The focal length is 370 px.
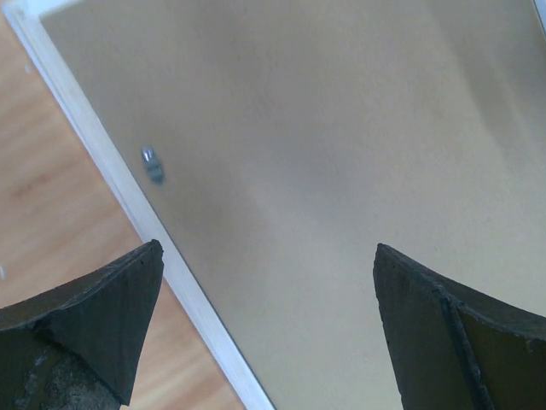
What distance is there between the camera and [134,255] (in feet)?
0.404

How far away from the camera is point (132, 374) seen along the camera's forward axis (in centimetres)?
11.8

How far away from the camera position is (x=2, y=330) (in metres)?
0.063

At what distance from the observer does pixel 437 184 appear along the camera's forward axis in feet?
0.913

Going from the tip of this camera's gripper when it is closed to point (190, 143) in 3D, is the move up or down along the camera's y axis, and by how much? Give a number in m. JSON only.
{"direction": "up", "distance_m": 0.059}

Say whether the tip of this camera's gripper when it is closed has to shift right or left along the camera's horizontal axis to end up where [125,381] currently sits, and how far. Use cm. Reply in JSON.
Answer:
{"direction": "left", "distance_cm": 4.2}

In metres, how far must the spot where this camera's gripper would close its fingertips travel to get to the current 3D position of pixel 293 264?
0.117

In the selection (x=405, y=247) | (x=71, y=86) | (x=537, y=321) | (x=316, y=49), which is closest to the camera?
(x=537, y=321)

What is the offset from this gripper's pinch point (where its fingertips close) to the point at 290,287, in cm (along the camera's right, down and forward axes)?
(1.5, 4.0, 11.5)

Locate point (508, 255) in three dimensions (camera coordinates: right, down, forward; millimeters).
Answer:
(190, 41, 296)

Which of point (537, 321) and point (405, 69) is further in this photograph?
point (405, 69)

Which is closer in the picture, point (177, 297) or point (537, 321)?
point (537, 321)

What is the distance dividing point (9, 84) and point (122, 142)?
0.233 ft

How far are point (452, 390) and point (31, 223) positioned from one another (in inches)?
9.50

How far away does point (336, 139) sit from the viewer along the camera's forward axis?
260 millimetres

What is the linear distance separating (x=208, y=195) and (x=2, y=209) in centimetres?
12.5

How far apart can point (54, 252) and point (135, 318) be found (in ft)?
0.487

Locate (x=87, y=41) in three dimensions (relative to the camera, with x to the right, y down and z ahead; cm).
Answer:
(-11.3, -10.0, 22.3)

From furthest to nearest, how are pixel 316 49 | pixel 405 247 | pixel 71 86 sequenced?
pixel 405 247, pixel 316 49, pixel 71 86

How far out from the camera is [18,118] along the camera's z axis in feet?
0.722

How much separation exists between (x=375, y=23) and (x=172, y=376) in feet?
0.929

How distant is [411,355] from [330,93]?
0.625 feet

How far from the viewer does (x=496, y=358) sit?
0.230 feet

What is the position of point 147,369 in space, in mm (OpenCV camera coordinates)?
(-86, 113, 250)

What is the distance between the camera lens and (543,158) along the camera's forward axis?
0.963 feet

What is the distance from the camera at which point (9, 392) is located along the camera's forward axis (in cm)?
6.1
